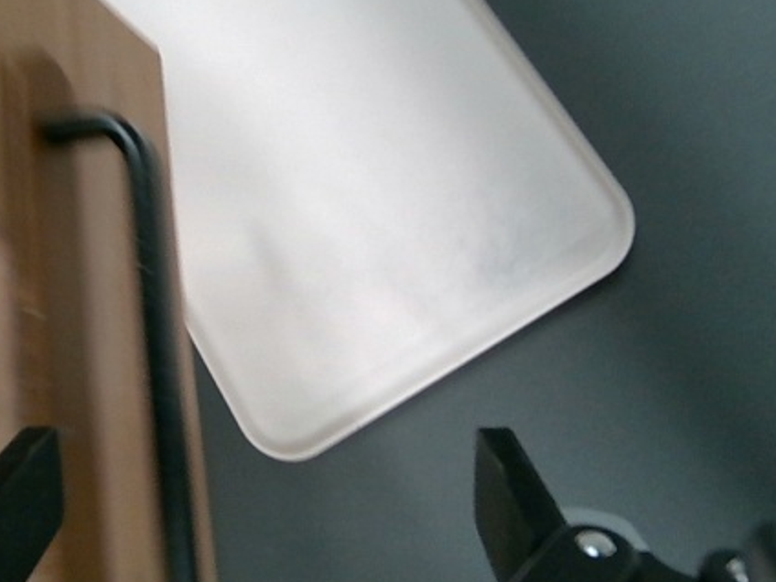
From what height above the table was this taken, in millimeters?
The lens's height over the table is 454 millimeters.
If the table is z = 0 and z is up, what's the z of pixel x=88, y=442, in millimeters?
Pixel x=88, y=442 is 275 millimeters above the table.
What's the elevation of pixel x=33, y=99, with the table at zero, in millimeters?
Measured up from the table, pixel x=33, y=99 is at 278 millimeters.
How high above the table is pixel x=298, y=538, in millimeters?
Pixel x=298, y=538 is 0 millimeters above the table.
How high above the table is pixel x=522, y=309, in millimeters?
Measured up from the table, pixel x=522, y=309 is at 0 millimeters.
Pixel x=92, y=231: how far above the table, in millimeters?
Relative to the table, the height of pixel x=92, y=231 is 268 millimeters.
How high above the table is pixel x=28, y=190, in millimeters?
Relative to the table, the height of pixel x=28, y=190 is 282 millimeters.
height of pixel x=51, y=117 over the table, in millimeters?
Relative to the table, the height of pixel x=51, y=117 is 271 millimeters.
